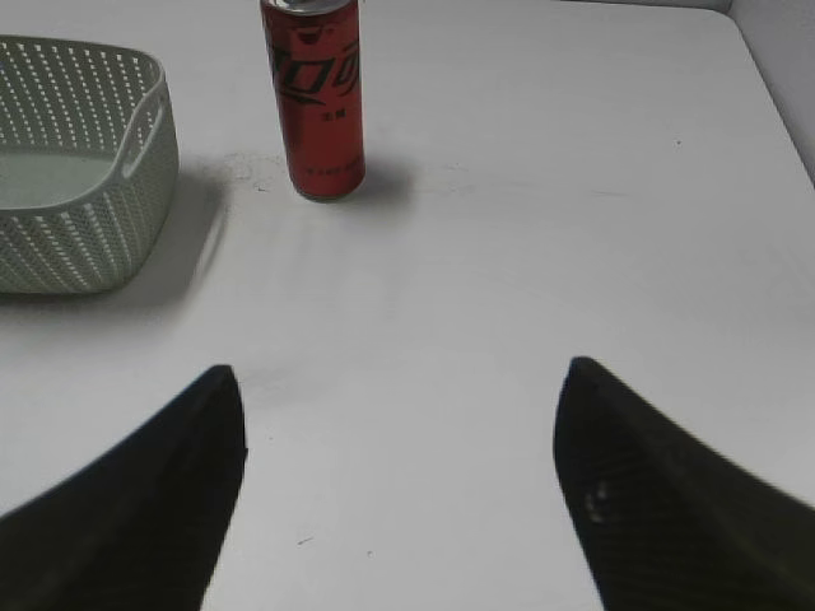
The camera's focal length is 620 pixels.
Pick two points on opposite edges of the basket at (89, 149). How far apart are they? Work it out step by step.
Physical span ≈ 16.3 cm
Edge pixels: (89, 43), (89, 292)
Span in the image = 292 − 43 = 249 px
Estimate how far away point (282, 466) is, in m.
0.319
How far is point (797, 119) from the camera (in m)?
0.490
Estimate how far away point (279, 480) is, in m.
0.314
